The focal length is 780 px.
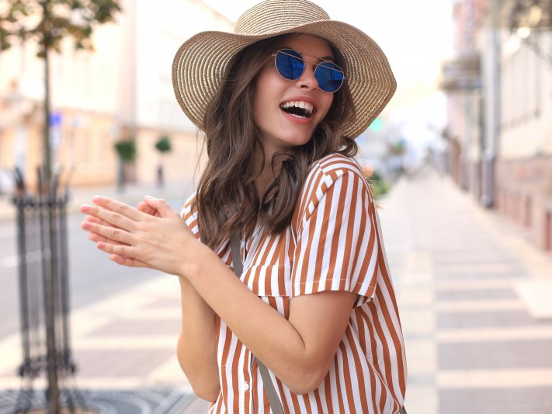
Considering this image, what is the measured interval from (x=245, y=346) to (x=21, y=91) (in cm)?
3217

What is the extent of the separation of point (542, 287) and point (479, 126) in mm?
21633

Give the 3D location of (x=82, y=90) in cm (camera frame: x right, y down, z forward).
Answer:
(-1002, -604, 4017)

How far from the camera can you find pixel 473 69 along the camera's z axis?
94.3 feet

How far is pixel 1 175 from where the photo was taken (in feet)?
99.4

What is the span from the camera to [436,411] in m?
4.92

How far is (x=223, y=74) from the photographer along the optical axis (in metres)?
2.07

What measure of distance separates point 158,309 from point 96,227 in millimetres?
7553

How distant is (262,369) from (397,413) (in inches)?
13.9

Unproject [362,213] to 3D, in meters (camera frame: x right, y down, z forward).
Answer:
(0.18, 0.01, 1.63)

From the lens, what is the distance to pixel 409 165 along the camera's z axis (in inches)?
3115

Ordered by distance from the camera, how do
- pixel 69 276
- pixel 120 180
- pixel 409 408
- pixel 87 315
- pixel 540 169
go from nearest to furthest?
pixel 409 408 < pixel 87 315 < pixel 69 276 < pixel 540 169 < pixel 120 180

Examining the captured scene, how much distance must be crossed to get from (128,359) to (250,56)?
5.17 m

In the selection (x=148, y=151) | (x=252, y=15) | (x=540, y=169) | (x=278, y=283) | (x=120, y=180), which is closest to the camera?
(x=278, y=283)

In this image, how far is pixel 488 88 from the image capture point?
81.6ft

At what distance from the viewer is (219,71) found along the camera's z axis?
2.08 meters

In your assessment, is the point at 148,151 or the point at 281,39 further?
the point at 148,151

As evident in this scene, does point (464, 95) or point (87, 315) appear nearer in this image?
point (87, 315)

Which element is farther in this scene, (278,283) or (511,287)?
(511,287)

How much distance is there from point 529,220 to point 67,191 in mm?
13963

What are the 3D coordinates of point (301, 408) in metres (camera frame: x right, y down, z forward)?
(0.05, 0.43, 1.66)

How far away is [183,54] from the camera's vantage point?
207 centimetres

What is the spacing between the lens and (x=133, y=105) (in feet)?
163
